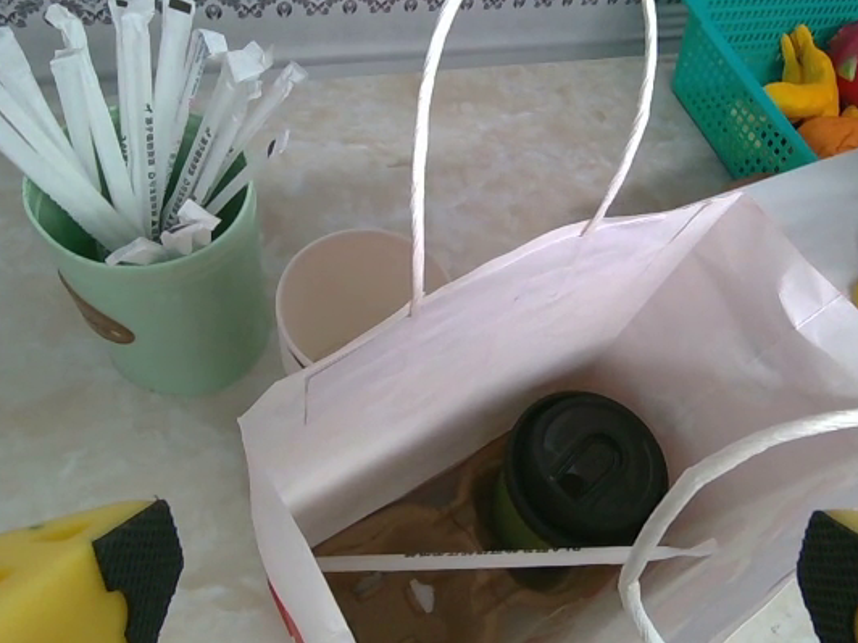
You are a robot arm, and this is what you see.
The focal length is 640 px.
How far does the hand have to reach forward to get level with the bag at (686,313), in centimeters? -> 19.4cm.
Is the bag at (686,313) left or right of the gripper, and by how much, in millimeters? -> 91mm right.
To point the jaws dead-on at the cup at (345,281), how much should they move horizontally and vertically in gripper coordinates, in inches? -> 3.0in left / 2.6in down.
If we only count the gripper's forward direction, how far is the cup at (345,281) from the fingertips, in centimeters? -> 24.5cm.
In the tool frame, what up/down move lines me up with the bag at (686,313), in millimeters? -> 60mm down.
